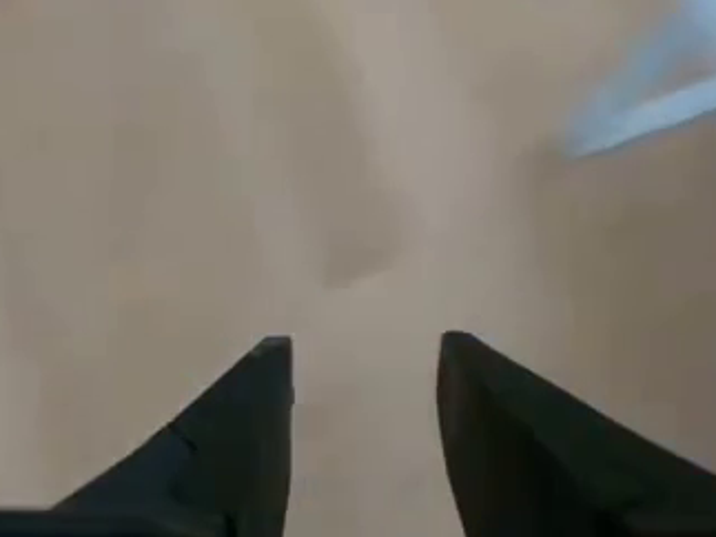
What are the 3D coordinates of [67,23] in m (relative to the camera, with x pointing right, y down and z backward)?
(-0.151, -0.127, -0.355)

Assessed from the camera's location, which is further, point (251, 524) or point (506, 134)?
point (506, 134)

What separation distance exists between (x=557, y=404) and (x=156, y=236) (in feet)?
0.923

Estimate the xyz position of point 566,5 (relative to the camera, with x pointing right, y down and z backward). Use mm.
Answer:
(106, -135, -372)

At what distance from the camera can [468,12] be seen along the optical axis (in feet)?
1.210

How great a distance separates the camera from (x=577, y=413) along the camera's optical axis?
82 millimetres

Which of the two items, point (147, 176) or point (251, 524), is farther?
point (147, 176)

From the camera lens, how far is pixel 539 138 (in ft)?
1.173

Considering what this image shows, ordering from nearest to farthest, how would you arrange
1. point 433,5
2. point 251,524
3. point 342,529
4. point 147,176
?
point 251,524
point 342,529
point 147,176
point 433,5

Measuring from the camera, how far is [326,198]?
0.346 meters

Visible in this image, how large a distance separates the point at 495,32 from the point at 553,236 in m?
0.109

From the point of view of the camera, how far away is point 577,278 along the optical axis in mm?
346

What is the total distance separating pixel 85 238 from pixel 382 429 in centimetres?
16.6

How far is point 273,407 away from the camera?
0.083 meters

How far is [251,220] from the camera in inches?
13.44

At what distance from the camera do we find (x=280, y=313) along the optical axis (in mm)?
334

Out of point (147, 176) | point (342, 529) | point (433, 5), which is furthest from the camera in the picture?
point (433, 5)

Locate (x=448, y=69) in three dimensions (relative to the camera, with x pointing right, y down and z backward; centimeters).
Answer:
(4.5, -10.0, -36.2)

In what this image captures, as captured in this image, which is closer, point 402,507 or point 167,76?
point 402,507

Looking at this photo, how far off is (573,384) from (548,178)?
9.7 cm

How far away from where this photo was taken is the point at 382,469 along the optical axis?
32.4 cm

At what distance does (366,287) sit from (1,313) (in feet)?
0.568

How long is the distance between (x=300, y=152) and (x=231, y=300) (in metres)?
0.080
